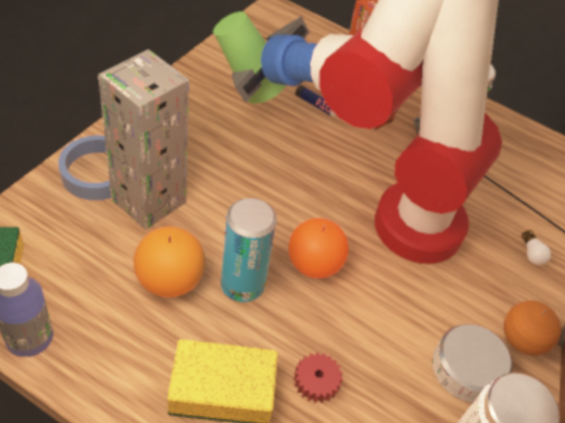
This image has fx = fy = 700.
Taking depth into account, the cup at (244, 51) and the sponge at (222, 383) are 0.417 m apart.
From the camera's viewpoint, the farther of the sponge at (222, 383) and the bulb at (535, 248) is the bulb.
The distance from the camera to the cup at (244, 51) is 0.886 m.
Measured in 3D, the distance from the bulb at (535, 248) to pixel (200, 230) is 0.432 m.
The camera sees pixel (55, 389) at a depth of 0.725 m.
